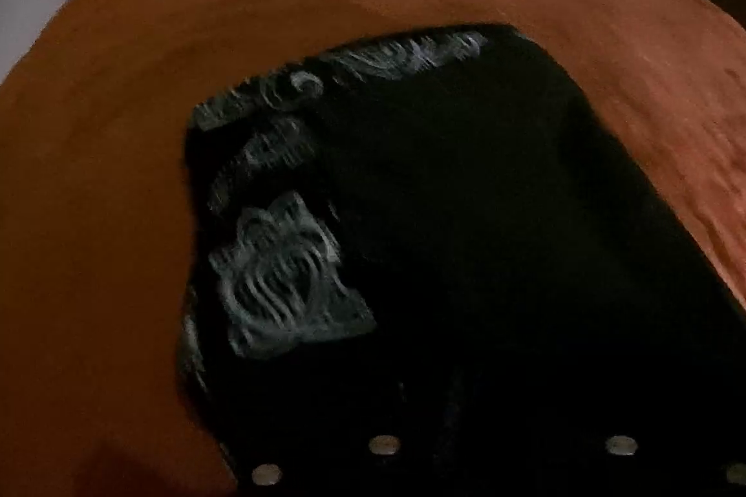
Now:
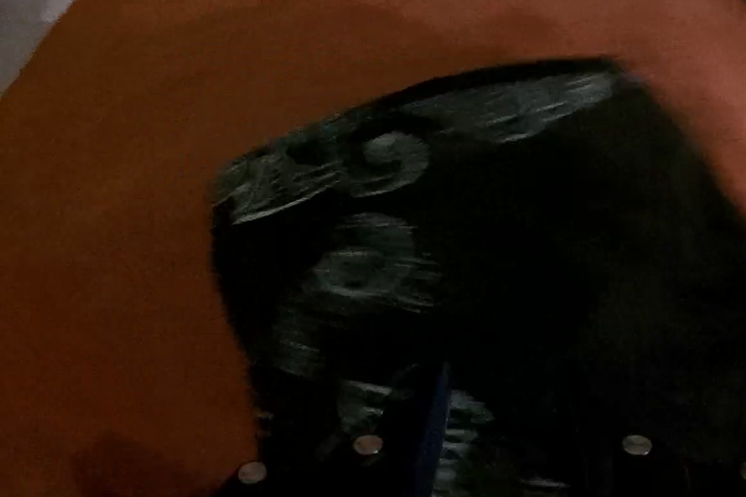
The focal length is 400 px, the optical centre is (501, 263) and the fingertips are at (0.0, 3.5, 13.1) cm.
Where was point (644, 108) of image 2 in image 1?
[528, 62]
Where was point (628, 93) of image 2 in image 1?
[512, 49]
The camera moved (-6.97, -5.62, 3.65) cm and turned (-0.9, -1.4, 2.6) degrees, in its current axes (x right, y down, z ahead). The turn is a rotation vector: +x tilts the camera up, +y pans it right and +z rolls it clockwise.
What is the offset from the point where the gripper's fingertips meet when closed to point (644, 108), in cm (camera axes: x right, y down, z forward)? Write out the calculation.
Match in image 1: (528, 62)
Lens distortion: too large to triangulate
Estimated depth ≈ 21.3 cm
Right of the camera ≈ 8.5 cm
Down from the camera ≈ -9.2 cm
Offset = (right, down, depth) - fingertips = (8.5, -9.2, 21.3) - (0.0, 3.5, 13.1) = (8.5, -12.7, 8.2) cm
Between the fingers? no
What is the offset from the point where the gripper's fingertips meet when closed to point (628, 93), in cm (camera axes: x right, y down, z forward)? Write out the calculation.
Match in image 1: (512, 49)
Lens distortion: too large to triangulate
Estimated depth ≈ 21.5 cm
Right of the camera ≈ 7.6 cm
Down from the camera ≈ -10.2 cm
Offset = (right, down, depth) - fingertips = (7.6, -10.2, 21.5) - (0.0, 3.5, 13.1) = (7.6, -13.7, 8.4) cm
Between the fingers? no
